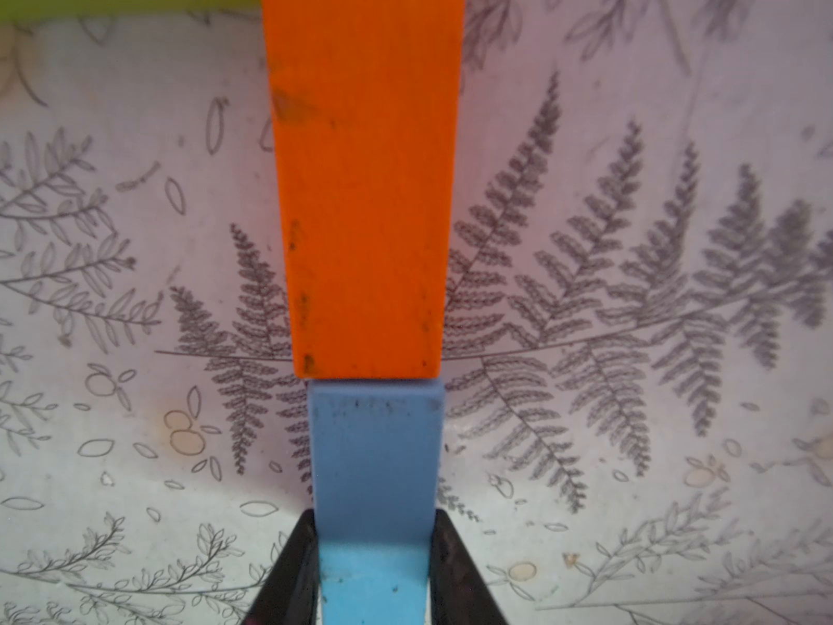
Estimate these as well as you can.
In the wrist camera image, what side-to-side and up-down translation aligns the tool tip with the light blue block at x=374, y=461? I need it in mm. 1 mm to the left, 29 mm up.
